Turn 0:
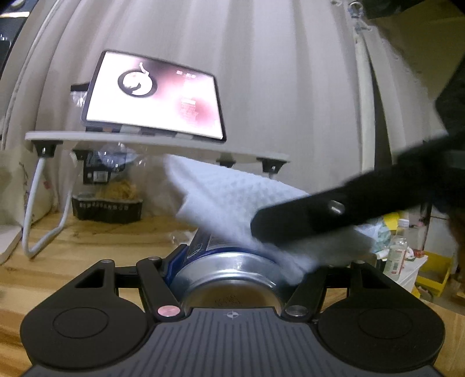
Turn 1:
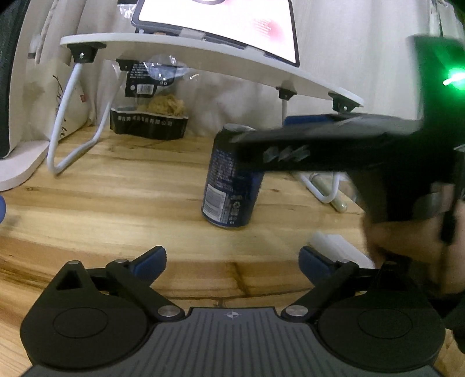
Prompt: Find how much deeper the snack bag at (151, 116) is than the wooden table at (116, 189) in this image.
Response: Around 23.9 cm deeper.

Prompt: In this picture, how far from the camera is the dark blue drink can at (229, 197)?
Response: Somewhere near 23.3 cm.

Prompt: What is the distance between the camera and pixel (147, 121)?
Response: Close to 51.8 cm.

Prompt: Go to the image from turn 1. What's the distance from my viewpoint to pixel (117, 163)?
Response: It's 34.7 cm away.

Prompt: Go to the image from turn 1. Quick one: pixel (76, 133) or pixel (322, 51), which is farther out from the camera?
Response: That would be pixel (322, 51).

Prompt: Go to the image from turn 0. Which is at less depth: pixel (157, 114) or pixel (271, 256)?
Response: Pixel (271, 256) is closer.

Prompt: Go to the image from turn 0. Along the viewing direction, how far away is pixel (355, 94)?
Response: Somewhere near 92.1 cm.

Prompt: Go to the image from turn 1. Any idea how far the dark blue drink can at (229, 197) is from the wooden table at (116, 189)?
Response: Looks like 16.4 cm.

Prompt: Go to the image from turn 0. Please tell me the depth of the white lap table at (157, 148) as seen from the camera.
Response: Depth: 30.5 cm.

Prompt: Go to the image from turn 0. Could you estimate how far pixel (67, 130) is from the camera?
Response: Close to 50.6 cm.

